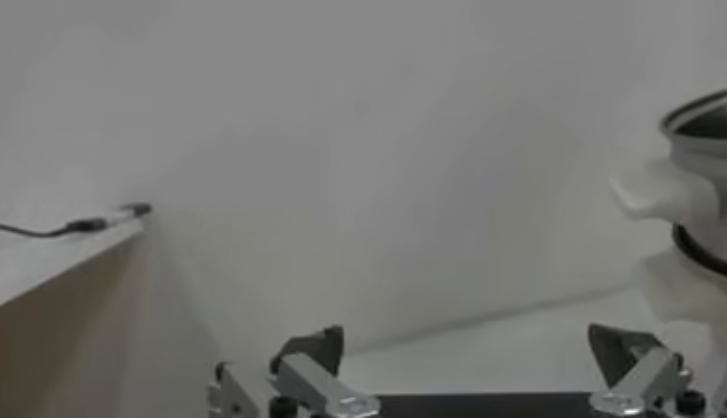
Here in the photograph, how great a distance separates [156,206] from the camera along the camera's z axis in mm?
723

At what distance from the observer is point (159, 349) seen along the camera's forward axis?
2.507ft

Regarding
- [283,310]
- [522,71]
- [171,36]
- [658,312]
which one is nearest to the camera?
[658,312]

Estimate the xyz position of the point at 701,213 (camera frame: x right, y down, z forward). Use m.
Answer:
(0.174, 0.003, 0.297)

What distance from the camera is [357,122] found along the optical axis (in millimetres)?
668

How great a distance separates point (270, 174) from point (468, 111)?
22.9cm

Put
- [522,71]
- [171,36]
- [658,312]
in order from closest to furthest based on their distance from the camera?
[658,312]
[522,71]
[171,36]

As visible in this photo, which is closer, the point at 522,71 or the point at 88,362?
the point at 522,71

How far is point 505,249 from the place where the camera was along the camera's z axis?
678 millimetres

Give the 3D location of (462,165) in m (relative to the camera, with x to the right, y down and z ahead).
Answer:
(0.109, -0.048, 0.663)

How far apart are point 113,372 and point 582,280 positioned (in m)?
0.567

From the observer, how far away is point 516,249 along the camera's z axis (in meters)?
0.677

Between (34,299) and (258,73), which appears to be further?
(34,299)

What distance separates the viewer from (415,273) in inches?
27.52

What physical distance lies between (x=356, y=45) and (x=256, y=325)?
1.120 ft

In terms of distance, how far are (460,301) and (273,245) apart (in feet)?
0.728

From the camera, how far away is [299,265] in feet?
2.347

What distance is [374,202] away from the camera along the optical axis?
68.6 cm

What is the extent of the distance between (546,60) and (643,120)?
12.3 centimetres

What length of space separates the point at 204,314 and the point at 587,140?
480 millimetres

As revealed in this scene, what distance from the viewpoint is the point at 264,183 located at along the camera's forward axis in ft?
2.293

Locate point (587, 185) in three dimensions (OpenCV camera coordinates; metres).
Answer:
(0.246, -0.025, 0.649)

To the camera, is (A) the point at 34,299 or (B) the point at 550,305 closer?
(B) the point at 550,305
